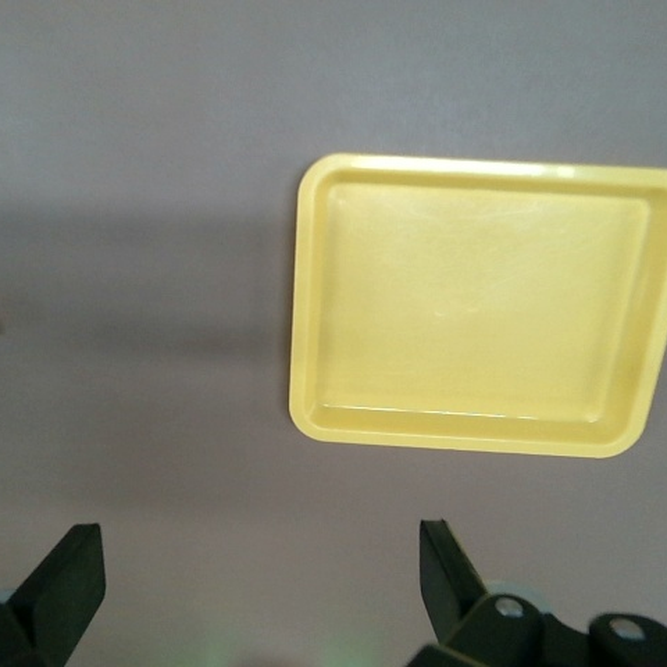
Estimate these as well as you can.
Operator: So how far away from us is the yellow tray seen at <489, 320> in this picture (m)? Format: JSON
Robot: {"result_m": 0.503}
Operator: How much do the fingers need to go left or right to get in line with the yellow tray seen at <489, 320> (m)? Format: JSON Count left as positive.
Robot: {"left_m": -0.194}
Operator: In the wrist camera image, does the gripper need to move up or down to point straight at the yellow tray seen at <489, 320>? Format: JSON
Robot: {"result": "up"}
